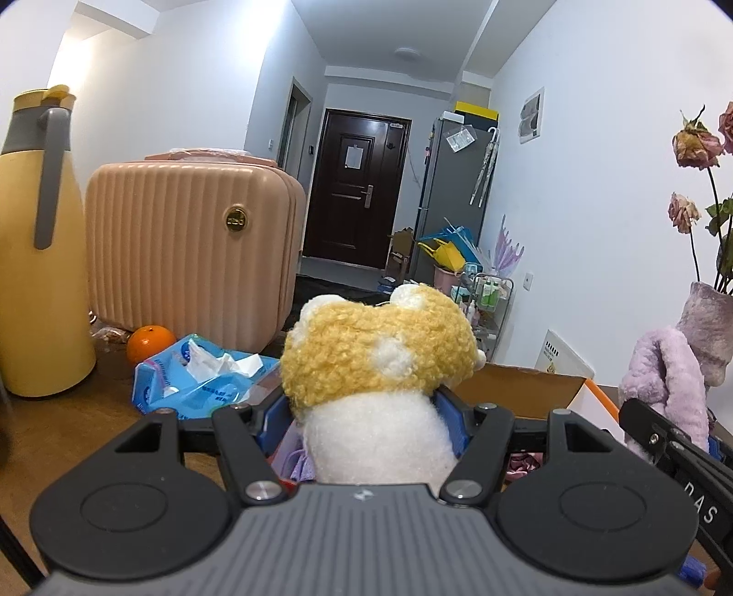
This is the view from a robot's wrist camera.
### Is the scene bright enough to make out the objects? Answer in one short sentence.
Yes, the room is well lit and the objects are easy to make out.

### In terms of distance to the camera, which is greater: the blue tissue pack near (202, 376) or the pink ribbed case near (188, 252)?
pink ribbed case

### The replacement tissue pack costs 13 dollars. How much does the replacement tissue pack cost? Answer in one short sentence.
It costs 13 dollars.

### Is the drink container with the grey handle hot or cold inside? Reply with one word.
Unknown

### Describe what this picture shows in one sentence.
A black gripper faces a yellow and white plush toy on a cluttered brown table, with a ribbed pink suitcase, a yellow jug, an orange fruit and a blue tissue pack nearby, and a dark door at the back of a white-walled room.

